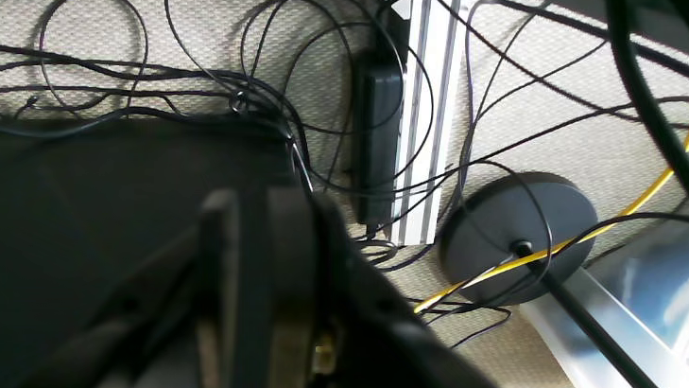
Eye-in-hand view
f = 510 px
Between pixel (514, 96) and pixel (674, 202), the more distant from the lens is pixel (674, 202).
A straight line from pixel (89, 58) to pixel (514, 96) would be 0.528 m long.
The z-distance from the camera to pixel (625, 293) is 0.890 m.
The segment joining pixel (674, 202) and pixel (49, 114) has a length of 0.895 m.
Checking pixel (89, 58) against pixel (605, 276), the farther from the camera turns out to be pixel (605, 276).
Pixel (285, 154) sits 0.556 m from the camera.
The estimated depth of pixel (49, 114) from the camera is 0.606 m.
